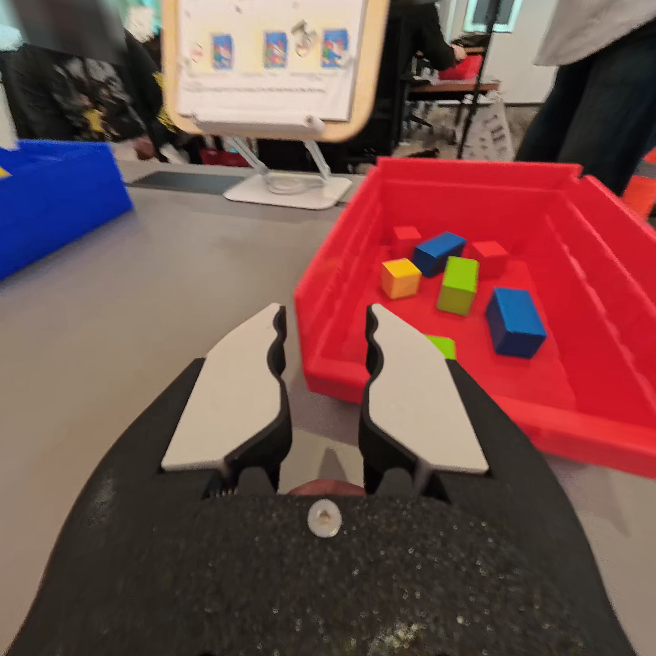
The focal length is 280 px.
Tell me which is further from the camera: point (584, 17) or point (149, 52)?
point (149, 52)

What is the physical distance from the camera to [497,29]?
1268 millimetres

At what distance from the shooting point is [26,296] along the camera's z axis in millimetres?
337

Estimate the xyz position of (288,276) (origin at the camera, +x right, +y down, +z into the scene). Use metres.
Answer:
(-0.050, -0.064, 0.347)

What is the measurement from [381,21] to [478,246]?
1.013 ft

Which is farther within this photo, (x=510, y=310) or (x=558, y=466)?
(x=510, y=310)

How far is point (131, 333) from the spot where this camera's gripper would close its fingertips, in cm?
24.8

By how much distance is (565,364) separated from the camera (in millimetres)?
230

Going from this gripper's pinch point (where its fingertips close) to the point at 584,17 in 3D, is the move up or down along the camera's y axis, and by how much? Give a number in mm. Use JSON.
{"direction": "up", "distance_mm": 600}

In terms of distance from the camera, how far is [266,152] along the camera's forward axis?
55.12 inches

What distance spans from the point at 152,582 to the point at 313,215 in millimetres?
489

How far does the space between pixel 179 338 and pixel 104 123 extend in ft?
5.148

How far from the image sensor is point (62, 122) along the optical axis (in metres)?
1.189

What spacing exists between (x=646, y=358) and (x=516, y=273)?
7.34 inches

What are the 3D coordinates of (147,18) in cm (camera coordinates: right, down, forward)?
(-162.1, -278.0, 247.6)

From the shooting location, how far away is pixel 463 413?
0.243 feet

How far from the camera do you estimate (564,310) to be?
0.248m

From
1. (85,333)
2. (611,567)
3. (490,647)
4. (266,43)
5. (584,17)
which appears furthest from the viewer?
(584,17)

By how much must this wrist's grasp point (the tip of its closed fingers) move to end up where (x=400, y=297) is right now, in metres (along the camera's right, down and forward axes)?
(0.081, -0.024, 0.159)

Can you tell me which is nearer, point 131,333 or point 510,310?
point 510,310

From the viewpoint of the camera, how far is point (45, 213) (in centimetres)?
38.9

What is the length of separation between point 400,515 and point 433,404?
0.033 m

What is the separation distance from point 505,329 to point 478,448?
19.9 cm

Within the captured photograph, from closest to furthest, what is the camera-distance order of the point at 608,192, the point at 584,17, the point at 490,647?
the point at 490,647 < the point at 608,192 < the point at 584,17

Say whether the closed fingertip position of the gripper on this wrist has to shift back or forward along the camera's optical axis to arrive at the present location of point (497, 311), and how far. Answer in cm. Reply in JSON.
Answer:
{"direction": "forward", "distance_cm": 10.7}

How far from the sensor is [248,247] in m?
0.403

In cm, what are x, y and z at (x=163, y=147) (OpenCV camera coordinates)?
(-75.8, -83.3, 126.8)
